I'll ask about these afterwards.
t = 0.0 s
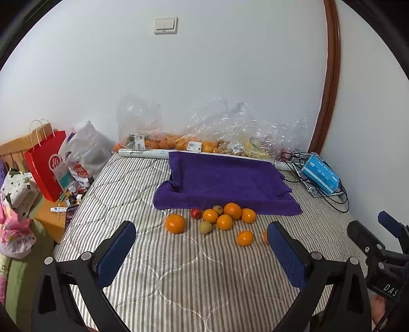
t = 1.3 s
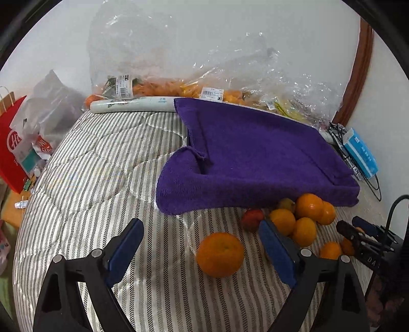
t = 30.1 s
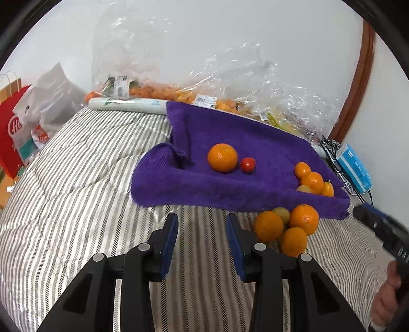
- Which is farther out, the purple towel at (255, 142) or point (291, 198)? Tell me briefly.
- The purple towel at (255, 142) lies farther out.
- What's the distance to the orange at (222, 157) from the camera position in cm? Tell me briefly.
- Roughly 20.0 cm.
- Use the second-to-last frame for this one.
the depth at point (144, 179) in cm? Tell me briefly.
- Depth: 18.7 cm.
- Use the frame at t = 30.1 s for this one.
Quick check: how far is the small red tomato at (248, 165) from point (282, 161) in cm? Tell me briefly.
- It's about 11.9 cm.
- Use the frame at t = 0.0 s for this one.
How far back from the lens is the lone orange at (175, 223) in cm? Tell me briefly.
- 30.0 cm.
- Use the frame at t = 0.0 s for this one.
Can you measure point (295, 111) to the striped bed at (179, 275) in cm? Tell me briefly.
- 79.0 cm or so.
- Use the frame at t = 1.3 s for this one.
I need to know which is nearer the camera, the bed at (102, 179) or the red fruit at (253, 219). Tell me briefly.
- I'd say the red fruit.
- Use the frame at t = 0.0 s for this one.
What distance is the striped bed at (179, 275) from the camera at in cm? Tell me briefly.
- About 23.5 cm from the camera.
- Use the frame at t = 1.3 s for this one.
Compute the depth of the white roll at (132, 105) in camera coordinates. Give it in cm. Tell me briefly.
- 28.0 cm.
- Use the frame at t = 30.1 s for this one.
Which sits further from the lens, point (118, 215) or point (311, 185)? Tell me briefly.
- Point (311, 185) is deeper.
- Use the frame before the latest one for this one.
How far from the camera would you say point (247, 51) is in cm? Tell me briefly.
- The camera is 29.8 cm from point (247, 51).
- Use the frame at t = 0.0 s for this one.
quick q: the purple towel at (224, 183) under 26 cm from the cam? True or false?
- false
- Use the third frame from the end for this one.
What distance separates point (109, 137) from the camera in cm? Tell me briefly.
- It's roughly 63.0 cm from the lens.
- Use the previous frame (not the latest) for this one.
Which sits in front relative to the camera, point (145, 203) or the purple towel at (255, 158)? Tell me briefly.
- Should be point (145, 203).
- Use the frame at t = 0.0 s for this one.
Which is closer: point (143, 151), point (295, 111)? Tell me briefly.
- Point (143, 151) is closer to the camera.
